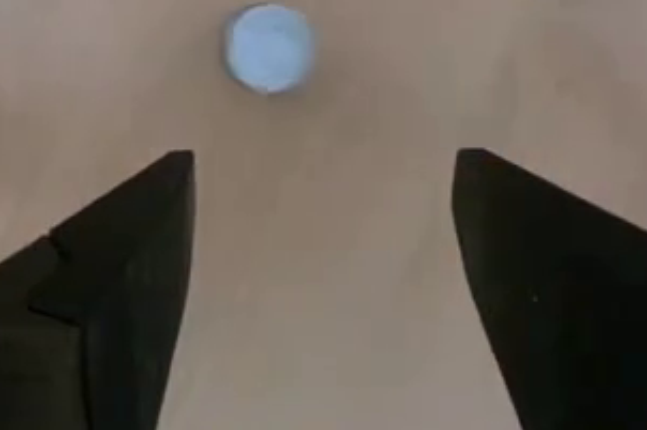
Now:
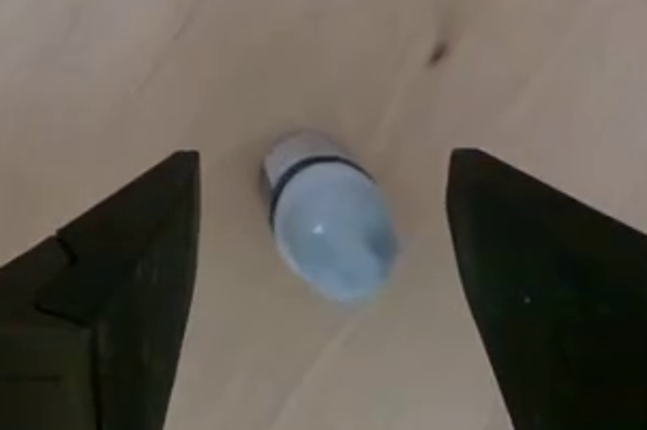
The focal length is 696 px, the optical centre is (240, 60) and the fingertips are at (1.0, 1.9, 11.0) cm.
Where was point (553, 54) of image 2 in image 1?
out of view
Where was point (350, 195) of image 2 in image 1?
[294, 45]
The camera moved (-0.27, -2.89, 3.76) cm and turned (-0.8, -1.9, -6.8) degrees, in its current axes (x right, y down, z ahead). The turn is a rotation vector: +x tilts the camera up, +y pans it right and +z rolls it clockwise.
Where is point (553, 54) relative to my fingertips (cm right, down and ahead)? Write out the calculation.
Match in image 1: out of view, so can't triangulate
Depth ≈ 13.5 cm
Right of the camera = (x − centre x) × depth ÷ focal length = (553 − 240) × 13.5 ÷ 696 = 6.1 cm
Down from the camera = (y − centre y) × depth ÷ focal length = (54 − 60) × 13.5 ÷ 696 = -0.1 cm
Offset = (right, down, depth) − fingertips = (6.1, -0.1, 13.5) − (1.0, 1.9, 11.0) = (5.1, -2.0, 2.5) cm
Between the fingers? no
